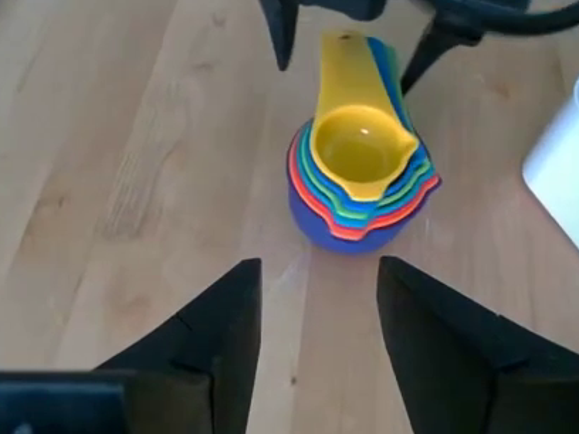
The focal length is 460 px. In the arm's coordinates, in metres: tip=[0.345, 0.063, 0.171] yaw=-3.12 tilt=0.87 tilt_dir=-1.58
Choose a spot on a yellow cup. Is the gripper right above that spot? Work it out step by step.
Yellow cup: at (364, 143)
Spot straight below the gripper: (290, 392)
Gap right in the picture: about 0.040 m
Gap up in the picture: about 0.122 m
Picture right, in the arm's axes = (cos(yaw), sin(yaw)) = (cos(-3.12), sin(-3.12)) = (-1.000, -0.022)
Picture up, in the arm's axes = (-sin(yaw), cos(yaw)) = (0.022, -1.000)
Move = gap right * picture right + gap up * picture up = 0.040 * (-1.000, -0.022) + 0.122 * (0.022, -1.000) = (-0.037, -0.123) m
New position = tip + move = (0.345, 0.063) + (-0.037, -0.123) = (0.308, -0.060) m
Length of the move = sqrt((-0.037)^2 + (-0.123)^2) = 0.128 m
Lined up (within 0.02 m)? 0.128 >= 0.02, so no
